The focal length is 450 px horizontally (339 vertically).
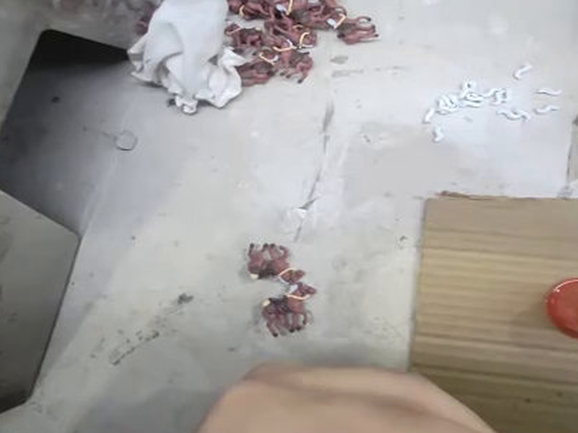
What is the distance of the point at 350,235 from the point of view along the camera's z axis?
0.254 meters

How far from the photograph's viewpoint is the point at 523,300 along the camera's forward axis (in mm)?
228

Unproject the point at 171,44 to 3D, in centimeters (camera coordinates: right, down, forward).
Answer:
(-6.3, -12.4, 23.6)

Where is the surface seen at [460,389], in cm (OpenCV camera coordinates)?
(8.5, 11.1, 22.8)

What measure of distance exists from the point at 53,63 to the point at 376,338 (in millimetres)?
317

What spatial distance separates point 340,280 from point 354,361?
5.5 centimetres

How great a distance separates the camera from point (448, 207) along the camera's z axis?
239 mm

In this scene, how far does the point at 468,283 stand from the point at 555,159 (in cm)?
10.3

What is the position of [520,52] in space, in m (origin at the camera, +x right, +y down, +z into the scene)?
(0.139, -0.130, 0.245)

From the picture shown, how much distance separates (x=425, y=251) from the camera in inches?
9.46

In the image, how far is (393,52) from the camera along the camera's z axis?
261 mm

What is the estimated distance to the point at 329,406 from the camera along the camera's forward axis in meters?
0.126

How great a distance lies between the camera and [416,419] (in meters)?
0.119

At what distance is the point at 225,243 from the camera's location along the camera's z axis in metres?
0.268

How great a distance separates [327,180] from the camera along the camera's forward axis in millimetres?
260
